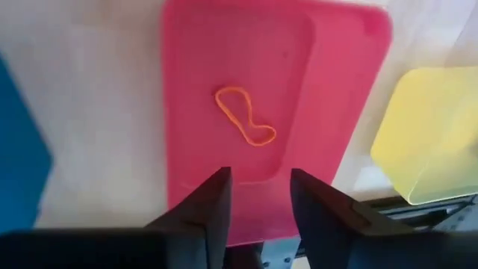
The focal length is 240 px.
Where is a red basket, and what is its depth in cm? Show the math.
Position in the image: (224, 67)
Edge pixels: (166, 122), (356, 122)
Size in the image = 356 - 166 = 190 px
Physical size ≈ 14.6 cm
Depth = focal length × physical size / size in the image = 240 × 14.6 / 190 = 18.4 cm
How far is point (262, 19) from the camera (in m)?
0.18
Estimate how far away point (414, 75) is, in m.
0.23
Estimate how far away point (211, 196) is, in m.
0.08
